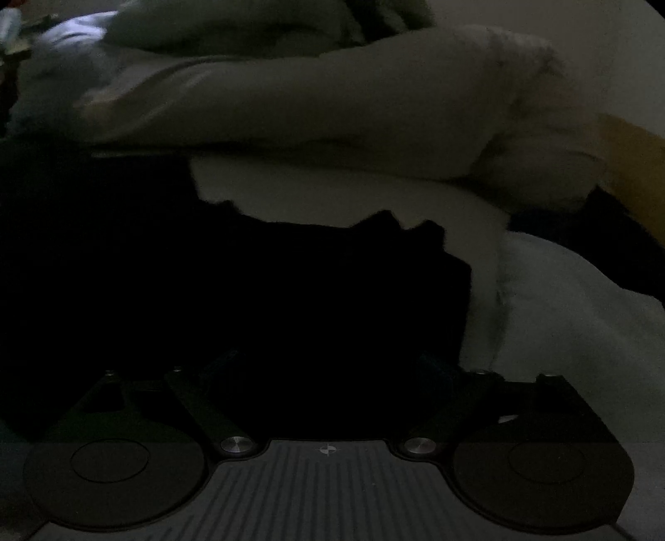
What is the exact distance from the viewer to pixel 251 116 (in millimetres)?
367

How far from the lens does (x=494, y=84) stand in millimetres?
393

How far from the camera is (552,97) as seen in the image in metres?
0.390

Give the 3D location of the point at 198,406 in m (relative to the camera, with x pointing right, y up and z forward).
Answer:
(-0.031, -0.032, 0.068)

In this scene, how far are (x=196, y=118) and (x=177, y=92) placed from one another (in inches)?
2.14

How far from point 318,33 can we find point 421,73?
16.9 centimetres

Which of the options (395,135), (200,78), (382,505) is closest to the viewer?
(382,505)

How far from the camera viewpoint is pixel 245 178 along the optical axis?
0.346m

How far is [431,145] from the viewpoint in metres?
0.437

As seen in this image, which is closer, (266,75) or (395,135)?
(266,75)

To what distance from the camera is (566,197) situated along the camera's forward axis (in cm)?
45.9

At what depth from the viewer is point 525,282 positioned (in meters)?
0.185

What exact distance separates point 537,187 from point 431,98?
27.5 cm

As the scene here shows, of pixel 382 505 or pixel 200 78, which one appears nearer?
pixel 382 505

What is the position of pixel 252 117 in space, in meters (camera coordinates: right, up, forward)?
(-0.097, 0.209, 0.368)

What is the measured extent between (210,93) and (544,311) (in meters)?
0.433

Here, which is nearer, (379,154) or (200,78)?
(200,78)

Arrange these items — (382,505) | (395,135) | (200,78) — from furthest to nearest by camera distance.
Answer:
1. (395,135)
2. (200,78)
3. (382,505)

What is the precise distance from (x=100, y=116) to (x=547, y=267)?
0.596m

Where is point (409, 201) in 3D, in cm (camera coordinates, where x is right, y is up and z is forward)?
(10.1, 8.9, 35.9)

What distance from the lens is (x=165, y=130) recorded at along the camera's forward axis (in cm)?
36.3

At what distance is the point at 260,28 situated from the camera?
38.7 centimetres

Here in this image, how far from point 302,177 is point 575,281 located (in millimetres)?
314
